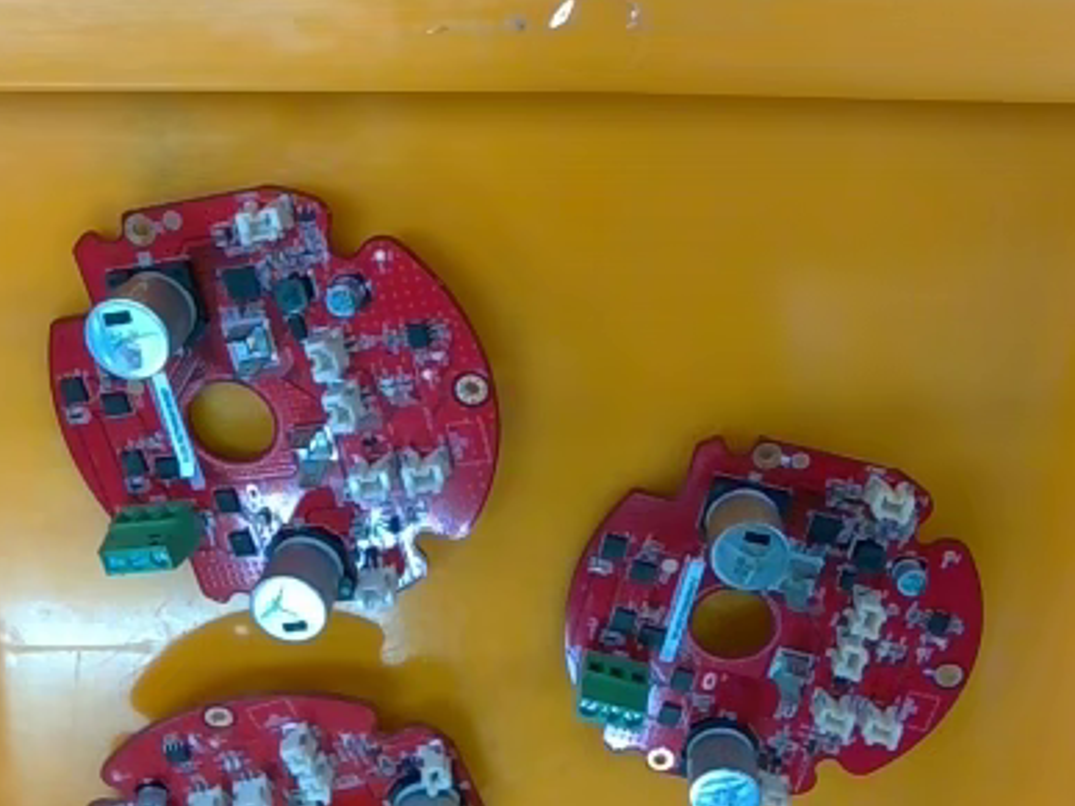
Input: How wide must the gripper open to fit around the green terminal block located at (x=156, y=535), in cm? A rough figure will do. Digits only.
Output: 2
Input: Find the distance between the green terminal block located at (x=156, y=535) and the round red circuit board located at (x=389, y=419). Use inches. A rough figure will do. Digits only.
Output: 2
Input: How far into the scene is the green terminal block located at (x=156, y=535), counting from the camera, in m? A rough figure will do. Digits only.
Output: 0.22
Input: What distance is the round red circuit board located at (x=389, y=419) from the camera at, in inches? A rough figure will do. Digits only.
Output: 8
